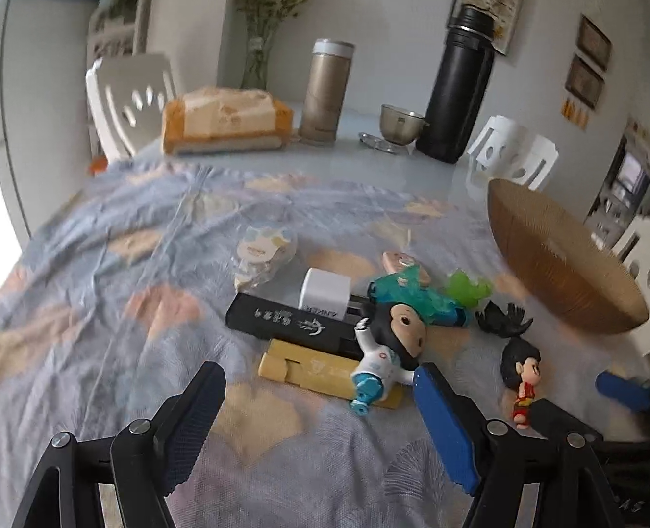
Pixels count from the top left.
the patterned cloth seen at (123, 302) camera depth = 17.0 cm
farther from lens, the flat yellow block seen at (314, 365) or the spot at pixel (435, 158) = The spot at pixel (435, 158)
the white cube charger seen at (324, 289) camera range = 18.3 cm
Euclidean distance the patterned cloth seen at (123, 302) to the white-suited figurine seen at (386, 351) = 17.1 cm
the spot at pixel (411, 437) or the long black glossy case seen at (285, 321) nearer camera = The spot at pixel (411, 437)
